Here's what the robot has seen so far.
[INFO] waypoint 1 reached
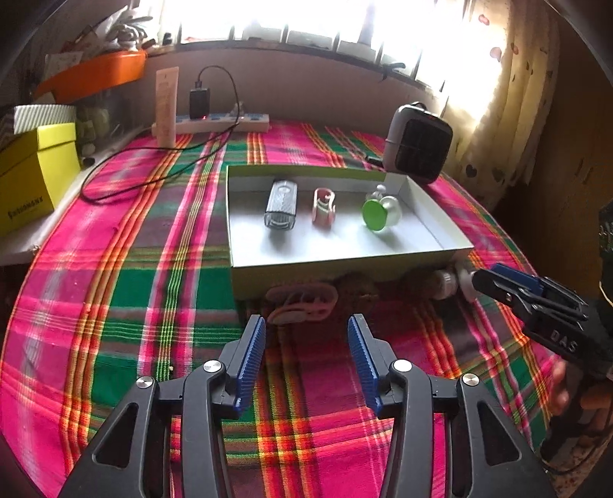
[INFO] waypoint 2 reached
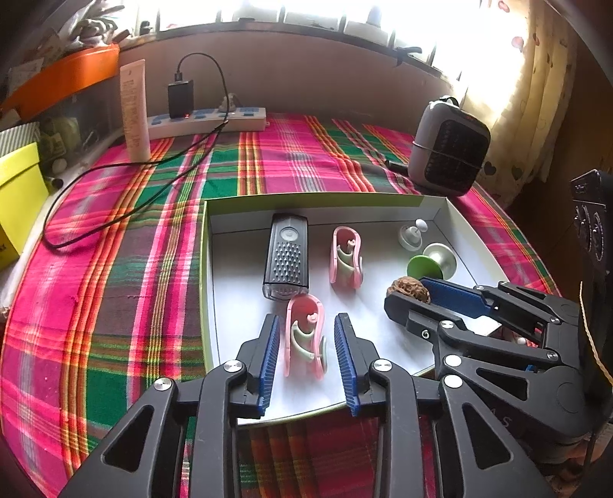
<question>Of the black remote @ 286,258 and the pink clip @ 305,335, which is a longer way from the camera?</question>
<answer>The black remote is the farther one.</answer>
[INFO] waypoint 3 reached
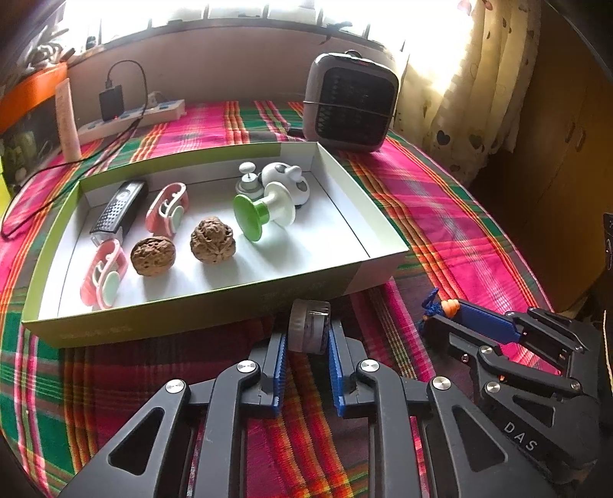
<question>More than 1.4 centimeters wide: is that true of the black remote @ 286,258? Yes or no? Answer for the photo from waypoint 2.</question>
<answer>yes</answer>
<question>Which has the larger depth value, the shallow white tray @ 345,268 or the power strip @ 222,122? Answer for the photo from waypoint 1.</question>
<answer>The power strip is deeper.</answer>
